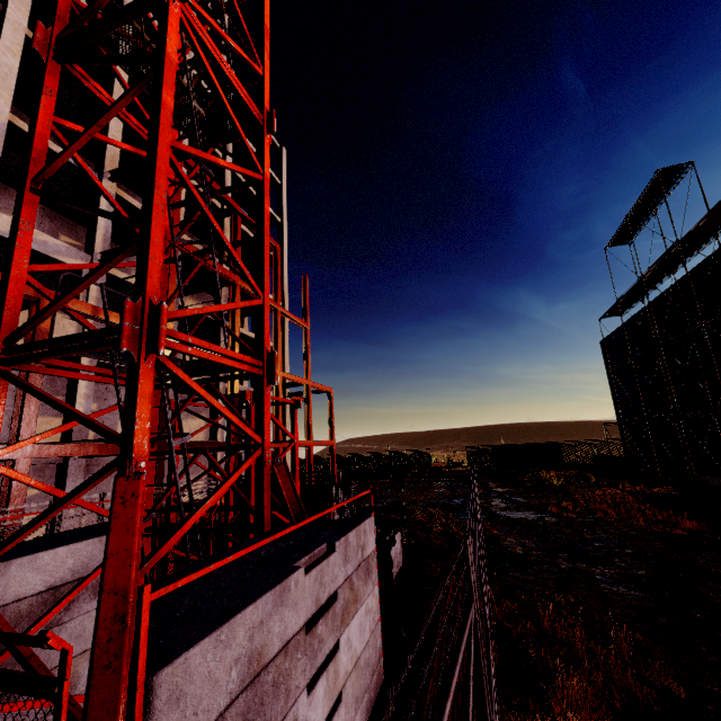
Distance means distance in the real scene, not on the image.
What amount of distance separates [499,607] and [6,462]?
11.6 metres

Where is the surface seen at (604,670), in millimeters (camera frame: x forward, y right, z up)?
(5195, 3515, -4473)

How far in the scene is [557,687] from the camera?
4.91m

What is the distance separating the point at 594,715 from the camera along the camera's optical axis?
4379 mm

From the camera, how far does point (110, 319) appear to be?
36.4 feet

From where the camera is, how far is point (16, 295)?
15.6 feet

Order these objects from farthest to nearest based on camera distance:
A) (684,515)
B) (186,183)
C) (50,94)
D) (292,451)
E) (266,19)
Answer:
1. (684,515)
2. (292,451)
3. (266,19)
4. (50,94)
5. (186,183)

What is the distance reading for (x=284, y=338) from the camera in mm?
30047

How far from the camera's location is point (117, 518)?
3066 millimetres

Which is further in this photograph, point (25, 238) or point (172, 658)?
point (25, 238)

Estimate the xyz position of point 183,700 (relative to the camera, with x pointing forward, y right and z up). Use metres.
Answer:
(2.08, -1.03, -1.96)

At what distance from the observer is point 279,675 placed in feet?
9.84

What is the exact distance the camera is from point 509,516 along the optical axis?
1602 cm

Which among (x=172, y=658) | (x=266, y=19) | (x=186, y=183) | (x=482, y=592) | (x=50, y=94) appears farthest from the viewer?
(x=266, y=19)

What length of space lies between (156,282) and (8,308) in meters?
2.33

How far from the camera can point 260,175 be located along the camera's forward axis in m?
6.79

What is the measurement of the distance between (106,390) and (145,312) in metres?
19.0

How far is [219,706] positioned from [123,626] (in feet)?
3.23

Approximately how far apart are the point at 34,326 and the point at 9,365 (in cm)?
57

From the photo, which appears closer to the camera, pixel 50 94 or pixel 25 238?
pixel 25 238

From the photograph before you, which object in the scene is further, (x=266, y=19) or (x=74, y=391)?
(x=74, y=391)

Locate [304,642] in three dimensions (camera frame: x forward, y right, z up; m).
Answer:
(3.44, -0.53, -2.69)

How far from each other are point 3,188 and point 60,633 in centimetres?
1938
